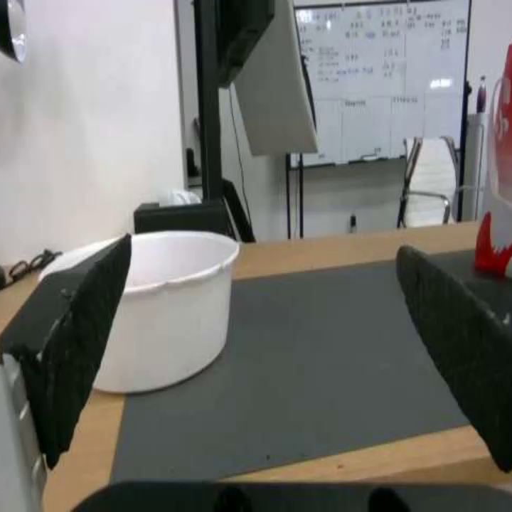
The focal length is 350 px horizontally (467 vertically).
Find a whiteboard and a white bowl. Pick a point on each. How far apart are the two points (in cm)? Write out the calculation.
Whiteboard: pixel (386, 62), depth ≈ 284.8 cm
White bowl: pixel (168, 333), depth ≈ 34.7 cm
Offset across the image ≈ 183.4 cm
Depth offset = 284.8 − 34.7 = 250.1 cm
Distance = √(offset across the image² + depth offset²) = √(183.4² + 250.1²) = 310.1 cm
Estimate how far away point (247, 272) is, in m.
0.688
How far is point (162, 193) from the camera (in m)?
0.865
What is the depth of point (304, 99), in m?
1.775
